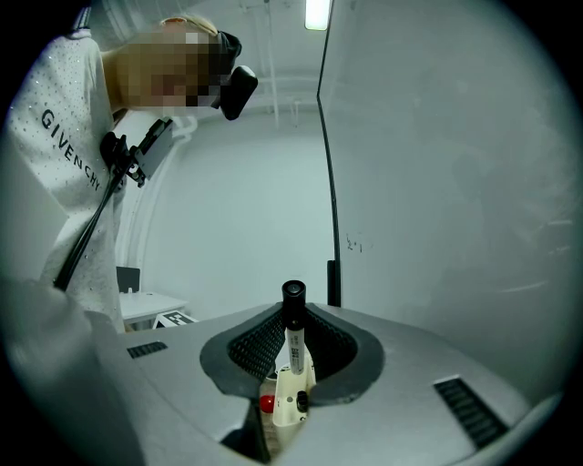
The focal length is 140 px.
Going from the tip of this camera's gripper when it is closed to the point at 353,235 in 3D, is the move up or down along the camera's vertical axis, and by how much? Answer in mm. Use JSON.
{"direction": "up", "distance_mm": 49}

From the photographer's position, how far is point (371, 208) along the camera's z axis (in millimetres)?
144

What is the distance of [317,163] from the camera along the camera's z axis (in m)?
1.62

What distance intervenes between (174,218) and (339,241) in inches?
79.38

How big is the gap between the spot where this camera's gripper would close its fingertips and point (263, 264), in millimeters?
1293

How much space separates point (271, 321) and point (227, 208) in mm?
1606

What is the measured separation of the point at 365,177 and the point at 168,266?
203.0 centimetres

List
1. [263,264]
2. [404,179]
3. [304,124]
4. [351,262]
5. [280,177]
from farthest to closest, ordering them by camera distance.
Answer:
[304,124]
[280,177]
[263,264]
[351,262]
[404,179]

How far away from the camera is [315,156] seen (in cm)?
165.3

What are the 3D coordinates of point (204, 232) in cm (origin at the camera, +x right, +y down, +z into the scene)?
(-99.5, -0.1, 141.5)

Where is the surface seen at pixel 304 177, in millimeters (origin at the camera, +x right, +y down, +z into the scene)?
(150, -664, 1573)

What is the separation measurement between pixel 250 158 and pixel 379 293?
1.96 meters

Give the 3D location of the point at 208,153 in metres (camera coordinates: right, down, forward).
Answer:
(-1.246, -1.179, 1.699)

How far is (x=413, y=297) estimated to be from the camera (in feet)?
0.26

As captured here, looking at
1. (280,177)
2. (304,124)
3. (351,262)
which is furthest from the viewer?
(304,124)

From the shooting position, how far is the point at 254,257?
1357 millimetres

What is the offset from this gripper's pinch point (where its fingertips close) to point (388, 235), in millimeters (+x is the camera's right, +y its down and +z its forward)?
(98, -50, 8)

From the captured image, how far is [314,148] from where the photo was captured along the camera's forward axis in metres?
1.69

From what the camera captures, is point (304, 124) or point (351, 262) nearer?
point (351, 262)

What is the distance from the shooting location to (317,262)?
52.89 inches

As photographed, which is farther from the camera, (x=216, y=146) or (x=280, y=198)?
(x=216, y=146)

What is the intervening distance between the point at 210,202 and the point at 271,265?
3.438 ft

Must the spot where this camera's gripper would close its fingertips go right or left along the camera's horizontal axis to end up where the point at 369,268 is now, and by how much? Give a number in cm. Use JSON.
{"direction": "right", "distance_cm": 9.5}

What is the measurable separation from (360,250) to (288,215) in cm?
131.3

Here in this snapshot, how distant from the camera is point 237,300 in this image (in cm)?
126.3

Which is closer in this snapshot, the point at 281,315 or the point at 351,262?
the point at 281,315

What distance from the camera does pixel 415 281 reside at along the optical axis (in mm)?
79
